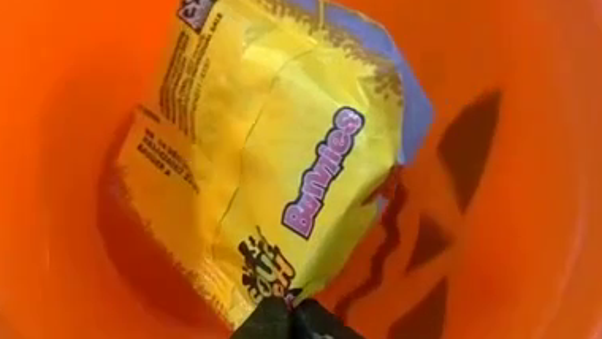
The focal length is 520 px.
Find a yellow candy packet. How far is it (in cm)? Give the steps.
Position in the image: (266, 168)
Edges: (187, 276), (331, 3)
Apparent size = √((331 − 187)² + (276 − 3)²) = 309 px
True size ≈ 6.8 cm
Distance from the camera = focal length × true size ÷ apparent size = 520 × 6.8 ÷ 309 = 11.4 cm
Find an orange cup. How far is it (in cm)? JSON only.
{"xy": [7, 263], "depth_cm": 11.8}
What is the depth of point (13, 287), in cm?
11.7
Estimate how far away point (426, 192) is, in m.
0.15
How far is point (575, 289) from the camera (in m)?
0.11
